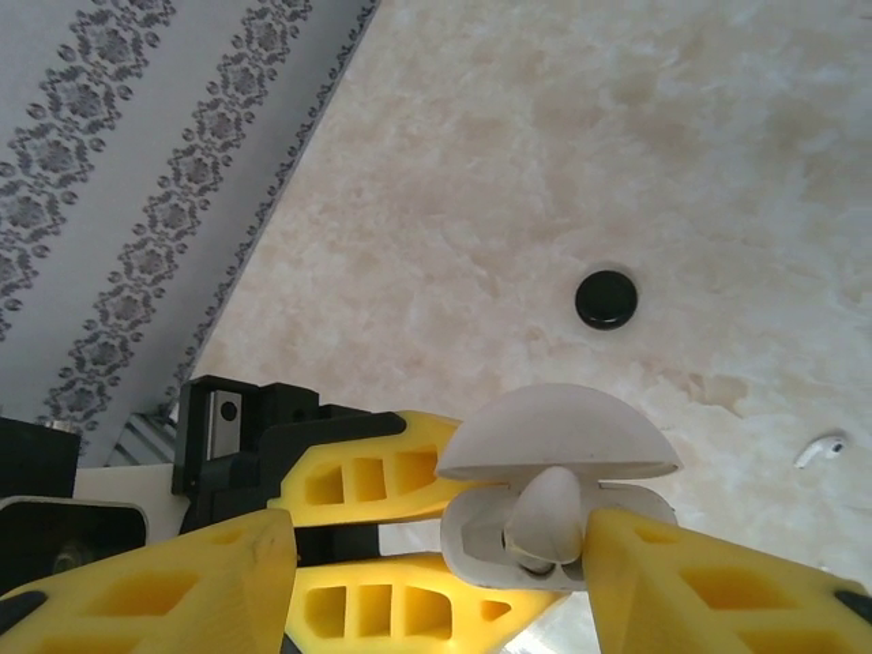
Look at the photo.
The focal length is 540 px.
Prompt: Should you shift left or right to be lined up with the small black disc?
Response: Right.

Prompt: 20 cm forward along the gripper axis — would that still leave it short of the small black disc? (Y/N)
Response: Y.

